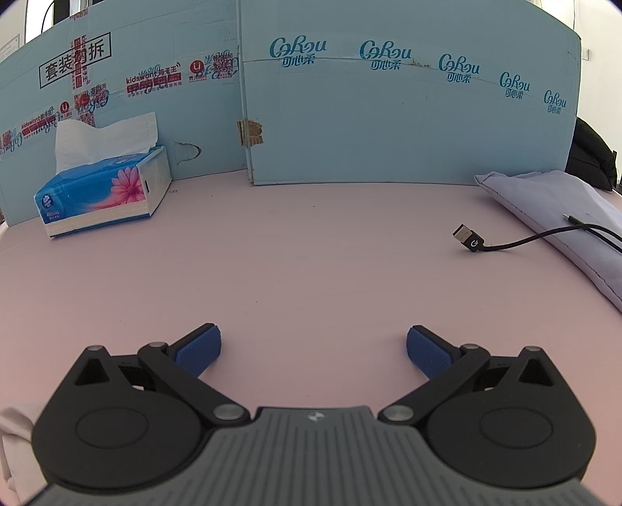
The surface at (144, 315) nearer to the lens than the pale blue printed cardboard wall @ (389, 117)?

yes

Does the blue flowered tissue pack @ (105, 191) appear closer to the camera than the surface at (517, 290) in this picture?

no

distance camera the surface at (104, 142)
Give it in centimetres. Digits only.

25.8

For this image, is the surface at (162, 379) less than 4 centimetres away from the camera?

no

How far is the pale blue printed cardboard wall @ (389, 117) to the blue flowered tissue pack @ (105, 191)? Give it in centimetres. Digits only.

30.1

